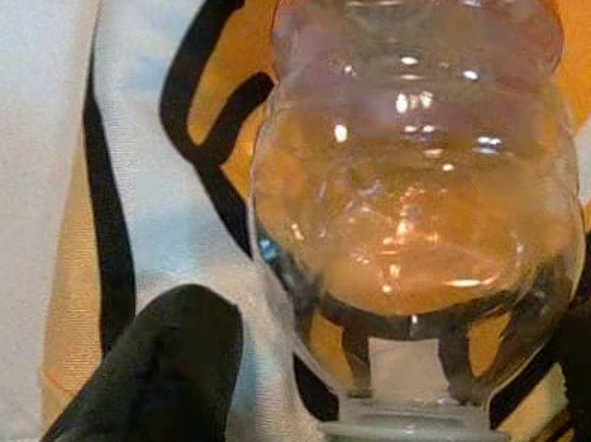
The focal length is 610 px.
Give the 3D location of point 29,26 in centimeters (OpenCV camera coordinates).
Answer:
(-6.0, -4.4, 14.7)

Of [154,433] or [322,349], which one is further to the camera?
[322,349]

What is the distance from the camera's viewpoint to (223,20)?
0.125 meters

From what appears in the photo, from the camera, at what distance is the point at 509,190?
0.293ft

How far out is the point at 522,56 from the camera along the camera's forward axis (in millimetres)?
95

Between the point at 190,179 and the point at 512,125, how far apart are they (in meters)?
0.060

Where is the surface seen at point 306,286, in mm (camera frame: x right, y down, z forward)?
(2, 10, 92)

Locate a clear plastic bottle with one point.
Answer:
[415,254]

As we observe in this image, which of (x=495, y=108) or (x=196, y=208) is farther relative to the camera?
(x=196, y=208)

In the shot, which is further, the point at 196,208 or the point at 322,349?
the point at 196,208

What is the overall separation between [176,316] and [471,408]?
46mm

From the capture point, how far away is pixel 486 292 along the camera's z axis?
0.088 m

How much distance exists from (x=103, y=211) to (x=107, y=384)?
0.176 feet

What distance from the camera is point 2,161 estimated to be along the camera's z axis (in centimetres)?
13.5

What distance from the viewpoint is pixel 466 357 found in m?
0.089

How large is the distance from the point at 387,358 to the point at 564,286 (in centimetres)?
3.2

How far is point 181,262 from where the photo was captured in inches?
4.59

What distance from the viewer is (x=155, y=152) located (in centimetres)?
12.1
